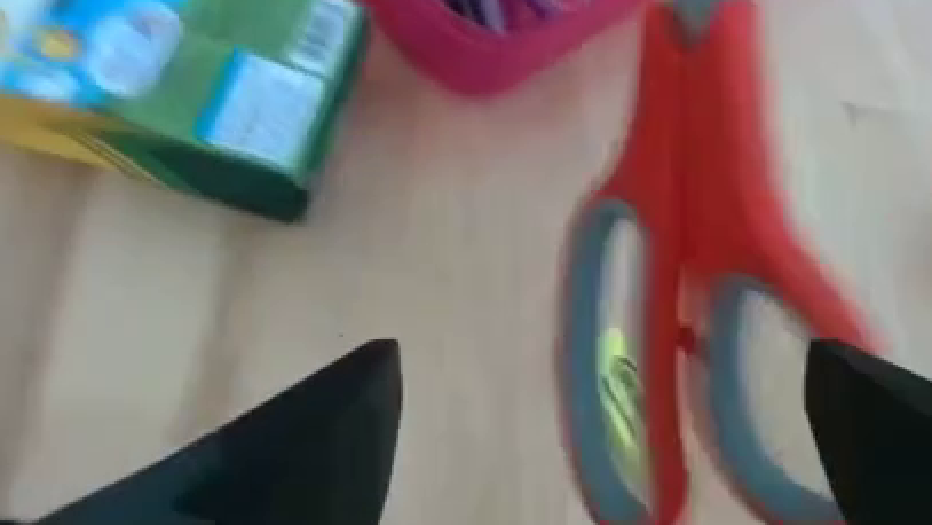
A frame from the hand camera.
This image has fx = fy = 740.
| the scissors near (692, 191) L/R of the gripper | Right. |
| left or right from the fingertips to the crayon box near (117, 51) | Left. |
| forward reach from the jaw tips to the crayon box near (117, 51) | 4.6 in. |
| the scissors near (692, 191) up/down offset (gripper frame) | 0.8 in up. |
